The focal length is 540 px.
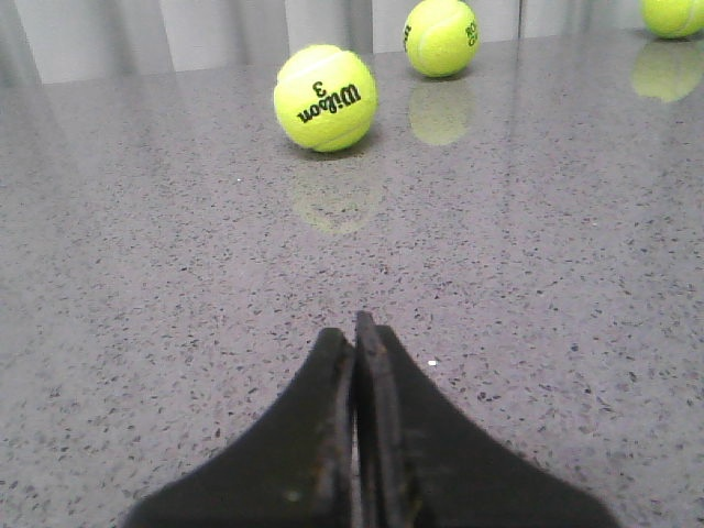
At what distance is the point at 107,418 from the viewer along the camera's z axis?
0.18 m

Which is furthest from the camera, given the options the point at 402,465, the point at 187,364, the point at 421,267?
the point at 421,267

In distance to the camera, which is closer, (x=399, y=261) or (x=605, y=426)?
(x=605, y=426)

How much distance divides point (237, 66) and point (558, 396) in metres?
0.55

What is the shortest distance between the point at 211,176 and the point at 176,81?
11.01 inches

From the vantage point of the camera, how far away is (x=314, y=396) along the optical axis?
0.289 feet

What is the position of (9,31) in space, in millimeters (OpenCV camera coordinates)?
(-385, -233, 607)

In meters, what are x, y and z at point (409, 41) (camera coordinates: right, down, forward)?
(0.050, -0.175, 0.477)

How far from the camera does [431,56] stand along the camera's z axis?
46.9 centimetres

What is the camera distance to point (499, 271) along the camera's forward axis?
0.762 ft

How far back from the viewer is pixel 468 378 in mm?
182

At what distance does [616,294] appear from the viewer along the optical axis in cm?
21.2

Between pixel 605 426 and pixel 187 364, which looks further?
pixel 187 364

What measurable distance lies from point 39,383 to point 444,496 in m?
0.19

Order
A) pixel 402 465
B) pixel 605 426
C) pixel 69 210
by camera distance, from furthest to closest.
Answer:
1. pixel 69 210
2. pixel 605 426
3. pixel 402 465

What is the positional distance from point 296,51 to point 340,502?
1.977ft

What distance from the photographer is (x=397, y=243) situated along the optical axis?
0.26m

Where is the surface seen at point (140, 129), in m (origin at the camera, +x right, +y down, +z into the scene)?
(-0.177, -0.092, 0.450)

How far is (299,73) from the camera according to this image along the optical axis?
0.34m

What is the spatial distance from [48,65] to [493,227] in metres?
0.58

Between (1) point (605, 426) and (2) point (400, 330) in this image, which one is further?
(2) point (400, 330)

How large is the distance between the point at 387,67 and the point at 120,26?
305mm

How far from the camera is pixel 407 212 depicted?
285mm
